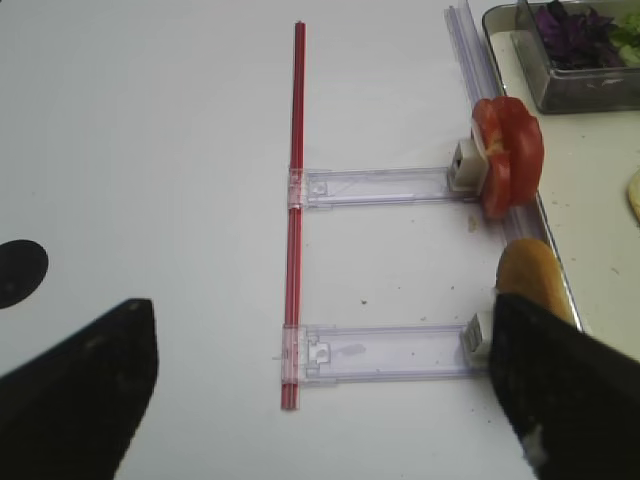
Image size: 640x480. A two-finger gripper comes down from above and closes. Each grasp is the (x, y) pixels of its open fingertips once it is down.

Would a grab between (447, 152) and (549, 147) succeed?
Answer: Yes

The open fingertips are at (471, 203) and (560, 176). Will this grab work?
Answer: Yes

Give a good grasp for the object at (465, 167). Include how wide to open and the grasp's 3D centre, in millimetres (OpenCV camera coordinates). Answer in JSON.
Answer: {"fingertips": [[446, 155], [549, 145]], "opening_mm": 75, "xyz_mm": [130, -49, 363]}

